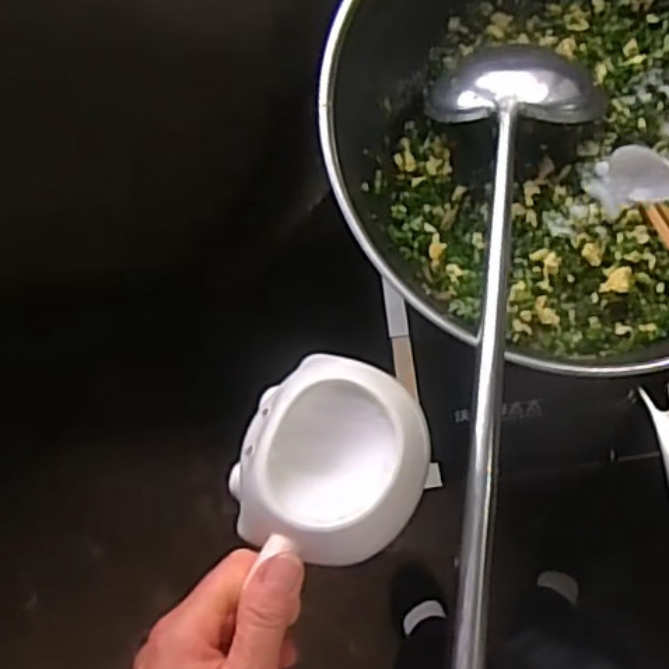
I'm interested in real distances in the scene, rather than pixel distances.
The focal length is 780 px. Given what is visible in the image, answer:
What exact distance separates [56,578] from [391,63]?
1.143 meters

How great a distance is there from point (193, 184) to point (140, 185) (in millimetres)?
62

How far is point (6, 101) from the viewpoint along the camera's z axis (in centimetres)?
94.0

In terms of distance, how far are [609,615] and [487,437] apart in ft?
3.246

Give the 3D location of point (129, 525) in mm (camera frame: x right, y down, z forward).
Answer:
(-323, 327, 1422)

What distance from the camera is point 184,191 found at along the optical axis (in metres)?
1.075

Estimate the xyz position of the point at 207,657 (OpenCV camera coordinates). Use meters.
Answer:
(-0.050, 0.141, 0.356)

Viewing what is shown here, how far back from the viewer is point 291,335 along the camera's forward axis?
3.849 ft

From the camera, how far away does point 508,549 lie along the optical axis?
1.274 metres

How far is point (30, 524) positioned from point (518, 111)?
1151 mm

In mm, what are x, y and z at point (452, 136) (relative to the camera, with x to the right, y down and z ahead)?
(92, -143, 567)

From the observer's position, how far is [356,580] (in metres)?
1.390

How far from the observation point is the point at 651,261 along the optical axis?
0.522 meters

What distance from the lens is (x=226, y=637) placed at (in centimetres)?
36.4

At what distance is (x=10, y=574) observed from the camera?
139.5 centimetres

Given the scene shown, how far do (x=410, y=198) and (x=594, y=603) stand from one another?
971 millimetres

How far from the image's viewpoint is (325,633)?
1.392 m

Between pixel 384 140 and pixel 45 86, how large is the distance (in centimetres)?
51.5
